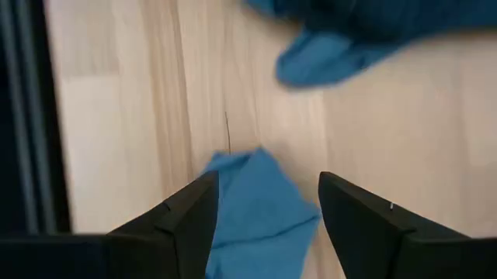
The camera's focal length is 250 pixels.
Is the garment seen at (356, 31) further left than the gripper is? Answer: no
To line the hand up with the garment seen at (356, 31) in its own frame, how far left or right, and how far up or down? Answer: 5.8 cm to the right, then 6.5 cm up
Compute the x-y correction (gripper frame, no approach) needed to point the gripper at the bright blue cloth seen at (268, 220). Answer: 0.2 cm to the right, then 5.2 cm down
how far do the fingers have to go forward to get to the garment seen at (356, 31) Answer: ~8.1 cm
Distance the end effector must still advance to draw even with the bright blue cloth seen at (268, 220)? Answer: ~4.1 cm
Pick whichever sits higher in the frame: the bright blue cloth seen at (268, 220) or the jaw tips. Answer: the jaw tips
